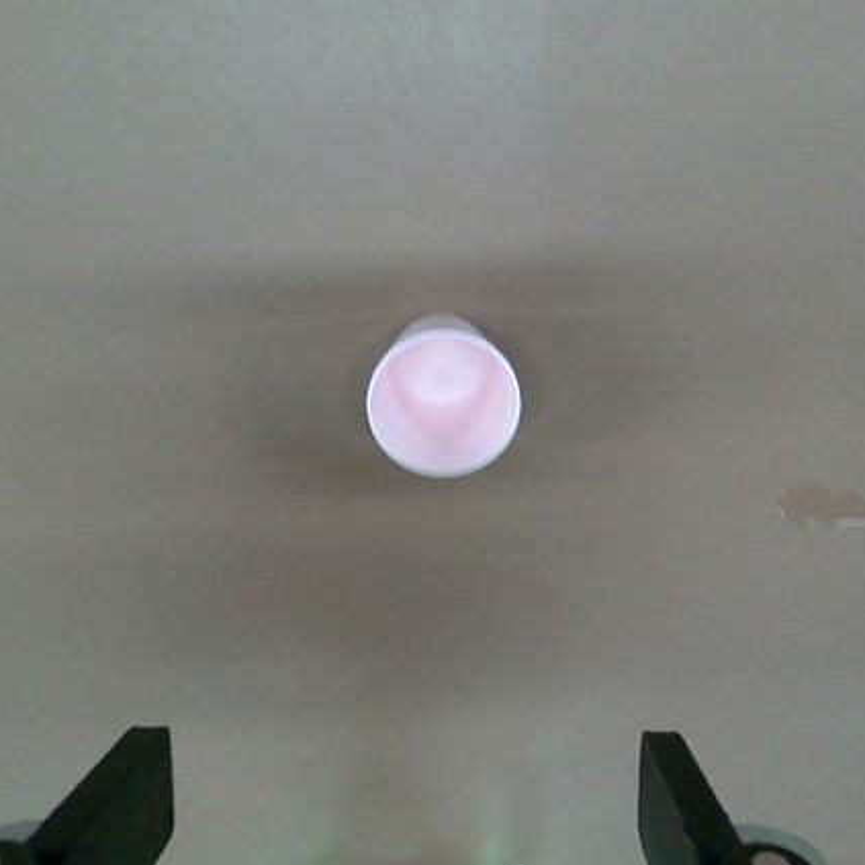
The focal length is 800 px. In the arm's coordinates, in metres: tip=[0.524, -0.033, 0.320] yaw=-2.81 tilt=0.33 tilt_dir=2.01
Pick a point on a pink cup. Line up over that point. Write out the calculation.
Pink cup: pixel (442, 389)
Where the gripper would land: (418, 337)
Gap right in the picture ≈ 0.013 m
Gap up in the picture ≈ -0.037 m
Picture right, in the arm's axes = (cos(yaw), sin(yaw)) = (cos(-2.81), sin(-2.81)) = (-0.946, -0.326)
Picture up, in the arm's axes = (-sin(yaw), cos(yaw)) = (0.326, -0.946)
Move = gap right * picture right + gap up * picture up = 0.013 * (-0.946, -0.326) + (-0.037) * (0.326, -0.946) = (-0.024, 0.031) m
New position = tip + move = (0.524, -0.033) + (-0.024, 0.031) = (0.500, -0.002) m
Distance to move = sqrt((-0.024)^2 + 0.031^2) = 0.039 m
Already lined up (within 0.02 m)? 0.039 >= 0.02, so no
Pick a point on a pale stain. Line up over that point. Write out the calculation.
Pale stain: pixel (810, 506)
Where the gripper would land: (418, 337)
Gap right in the picture ≈ 0.255 m
Gap up in the picture ≈ -0.131 m
Picture right, in the arm's axes = (cos(yaw), sin(yaw)) = (cos(-2.81), sin(-2.81)) = (-0.946, -0.326)
Picture up, in the arm's axes = (-sin(yaw), cos(yaw)) = (0.326, -0.946)
Move = gap right * picture right + gap up * picture up = 0.255 * (-0.946, -0.326) + (-0.131) * (0.326, -0.946) = (-0.284, 0.041) m
New position = tip + move = (0.524, -0.033) + (-0.284, 0.041) = (0.240, 0.008) m
Distance to move = sqrt((-0.284)^2 + 0.041^2) = 0.287 m
Already lined up (within 0.02 m)? 0.287 >= 0.02, so no
